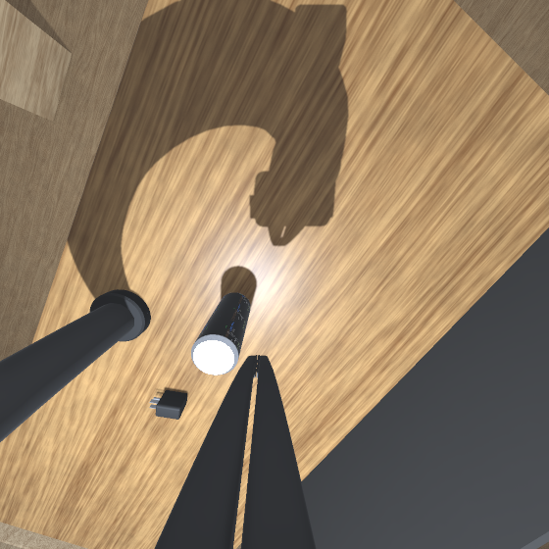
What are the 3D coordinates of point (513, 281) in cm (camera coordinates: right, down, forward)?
(53.8, 1.7, 45.6)

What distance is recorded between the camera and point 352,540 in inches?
18.36

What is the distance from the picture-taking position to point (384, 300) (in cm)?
35.0

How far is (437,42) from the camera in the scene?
0.830 feet

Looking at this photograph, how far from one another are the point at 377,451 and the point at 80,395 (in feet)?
2.278

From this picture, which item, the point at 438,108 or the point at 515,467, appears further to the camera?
the point at 515,467

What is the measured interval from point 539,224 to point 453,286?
15.0 cm

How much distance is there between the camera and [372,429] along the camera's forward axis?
0.562 metres

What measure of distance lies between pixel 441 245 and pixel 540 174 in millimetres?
159

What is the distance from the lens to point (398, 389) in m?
0.556

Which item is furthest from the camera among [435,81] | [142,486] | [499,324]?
[142,486]

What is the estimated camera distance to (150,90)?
265 mm

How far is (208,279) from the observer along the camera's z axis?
1.109 ft

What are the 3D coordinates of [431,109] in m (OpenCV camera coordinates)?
(0.212, -0.222, 0.273)

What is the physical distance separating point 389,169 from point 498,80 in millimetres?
163

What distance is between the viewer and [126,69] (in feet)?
0.849

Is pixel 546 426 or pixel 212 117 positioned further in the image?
pixel 546 426
